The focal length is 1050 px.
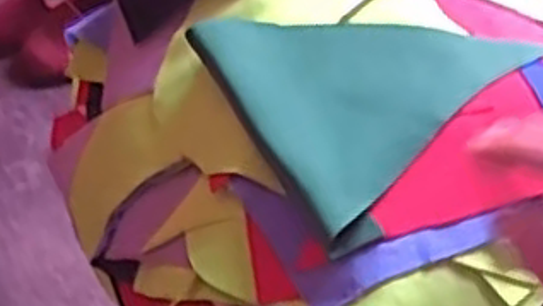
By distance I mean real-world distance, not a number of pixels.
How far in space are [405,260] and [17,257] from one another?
660mm

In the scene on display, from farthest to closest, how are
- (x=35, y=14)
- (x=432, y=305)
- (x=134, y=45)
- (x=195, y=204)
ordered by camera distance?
1. (x=35, y=14)
2. (x=134, y=45)
3. (x=195, y=204)
4. (x=432, y=305)

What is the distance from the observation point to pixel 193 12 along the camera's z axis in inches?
23.68

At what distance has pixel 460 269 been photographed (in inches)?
19.44

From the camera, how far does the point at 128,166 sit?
1.925 feet

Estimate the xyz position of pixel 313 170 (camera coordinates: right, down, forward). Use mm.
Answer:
(20, 8, 508)

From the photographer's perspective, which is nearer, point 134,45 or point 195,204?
point 195,204

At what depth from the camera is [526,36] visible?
22.87 inches

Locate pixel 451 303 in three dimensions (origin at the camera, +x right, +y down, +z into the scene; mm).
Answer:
(82, 69, 491)

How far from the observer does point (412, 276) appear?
0.491 metres

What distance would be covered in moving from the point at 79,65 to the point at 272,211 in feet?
0.659

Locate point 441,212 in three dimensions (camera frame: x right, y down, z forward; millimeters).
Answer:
(80, 28, 502)

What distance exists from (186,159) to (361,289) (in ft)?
0.403

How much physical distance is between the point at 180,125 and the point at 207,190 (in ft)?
0.153

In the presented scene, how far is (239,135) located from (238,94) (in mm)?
21

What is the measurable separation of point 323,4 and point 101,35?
0.479ft

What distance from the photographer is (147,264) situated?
55.7cm

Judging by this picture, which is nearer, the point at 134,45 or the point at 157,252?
the point at 157,252

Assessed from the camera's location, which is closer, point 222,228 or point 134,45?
point 222,228

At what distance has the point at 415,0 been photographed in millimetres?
589

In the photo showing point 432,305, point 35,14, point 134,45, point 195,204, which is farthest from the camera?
point 35,14

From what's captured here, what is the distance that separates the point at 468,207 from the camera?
50.4cm

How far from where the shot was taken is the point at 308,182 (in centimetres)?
50.2
